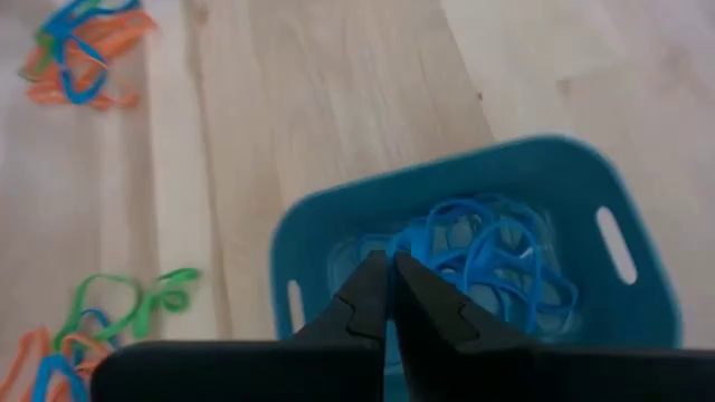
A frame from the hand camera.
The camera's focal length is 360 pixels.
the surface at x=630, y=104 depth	0.211 m.
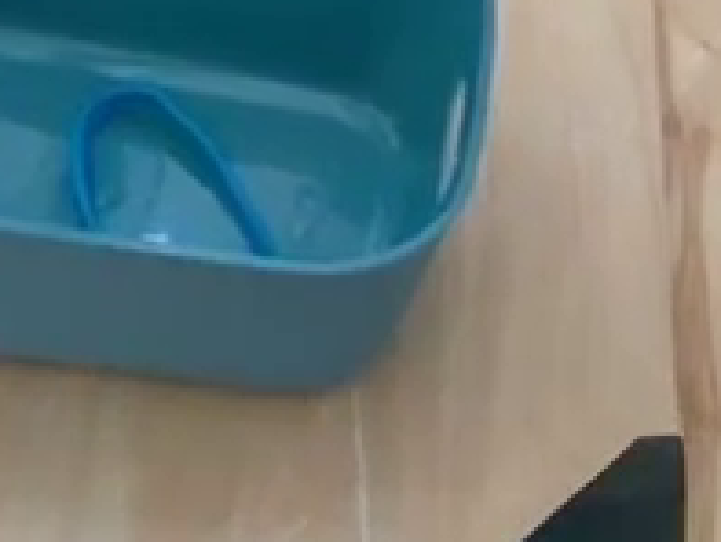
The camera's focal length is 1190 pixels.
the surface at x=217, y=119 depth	0.296 m.
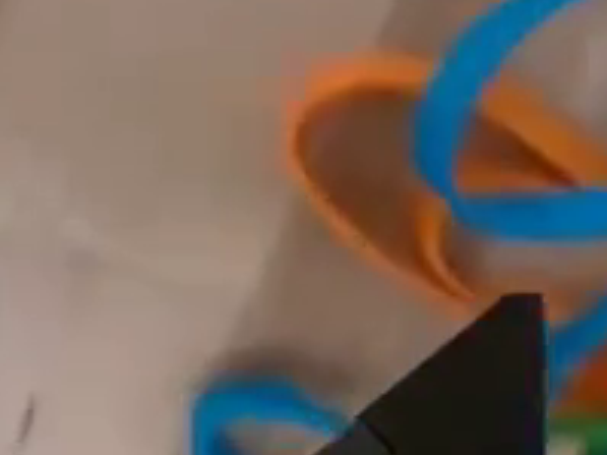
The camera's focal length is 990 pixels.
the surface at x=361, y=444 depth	0.072 m.
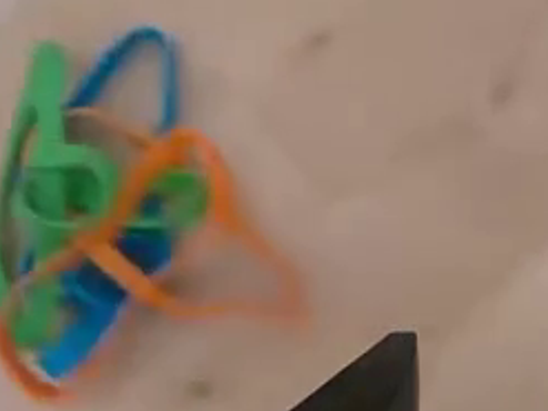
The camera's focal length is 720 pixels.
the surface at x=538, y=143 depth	0.188 m.
